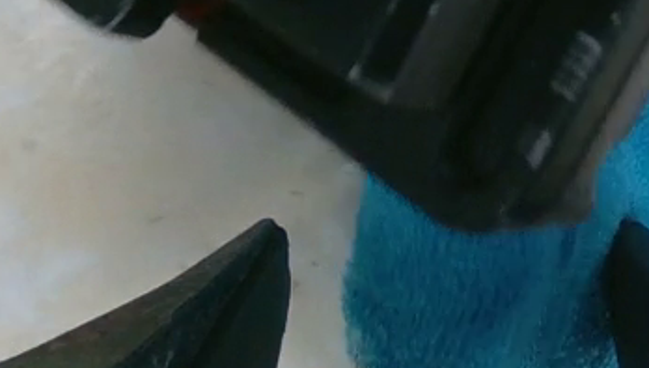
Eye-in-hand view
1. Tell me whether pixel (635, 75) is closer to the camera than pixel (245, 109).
yes
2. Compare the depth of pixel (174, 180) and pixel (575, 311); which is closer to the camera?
pixel (575, 311)
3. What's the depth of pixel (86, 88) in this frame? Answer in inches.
6.2 in
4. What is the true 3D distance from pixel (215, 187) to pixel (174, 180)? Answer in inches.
0.3 in
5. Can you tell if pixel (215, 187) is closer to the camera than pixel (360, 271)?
no
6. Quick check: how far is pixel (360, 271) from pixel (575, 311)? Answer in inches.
1.4 in
